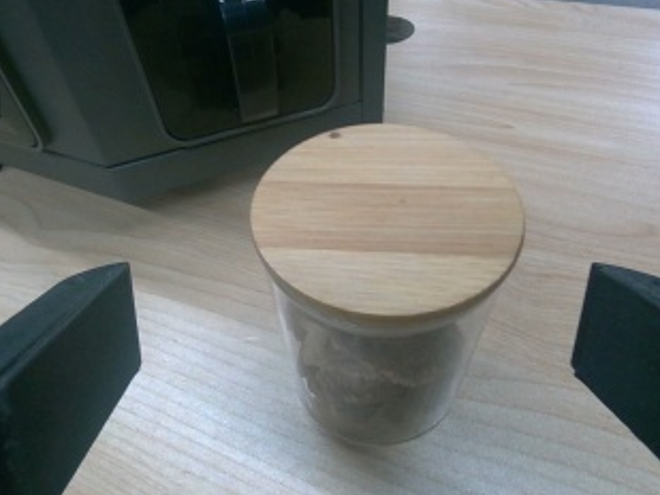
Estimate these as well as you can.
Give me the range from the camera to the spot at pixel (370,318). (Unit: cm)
8.9
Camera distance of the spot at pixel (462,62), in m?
0.293
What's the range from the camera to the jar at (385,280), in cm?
9.3
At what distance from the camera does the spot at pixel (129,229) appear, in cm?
21.6
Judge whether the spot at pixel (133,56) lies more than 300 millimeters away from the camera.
No
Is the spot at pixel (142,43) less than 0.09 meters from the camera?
No
